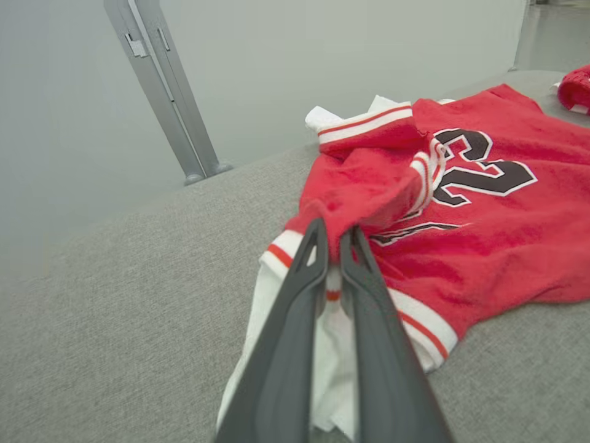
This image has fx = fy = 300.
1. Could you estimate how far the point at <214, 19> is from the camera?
I'd say 51.6 cm.
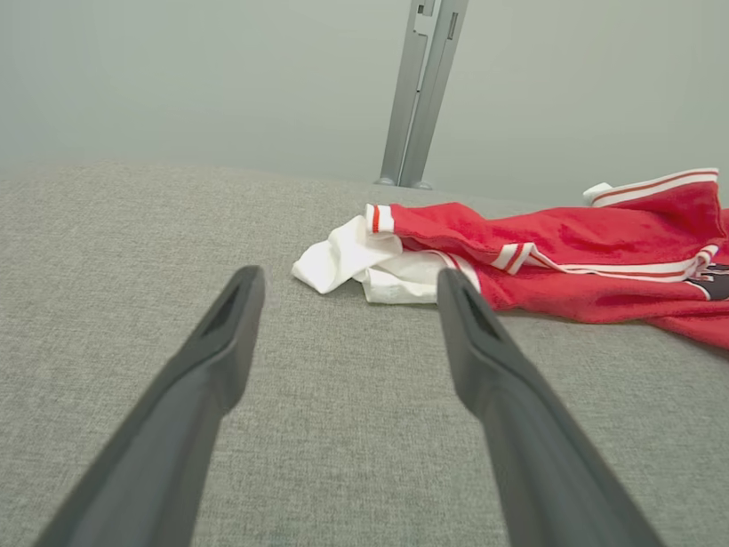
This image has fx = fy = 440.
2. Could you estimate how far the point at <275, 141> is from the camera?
I'd say 69.3 cm.
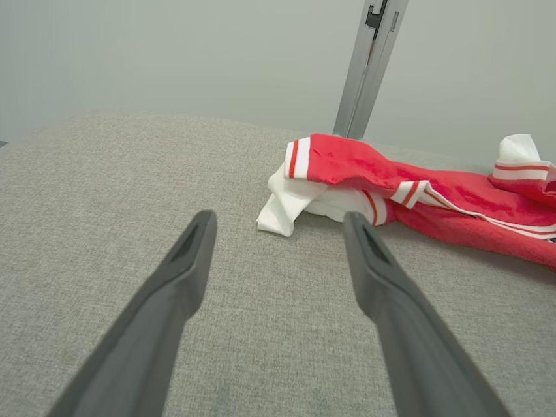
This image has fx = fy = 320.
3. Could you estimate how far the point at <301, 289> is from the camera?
I'd say 20.8 cm.
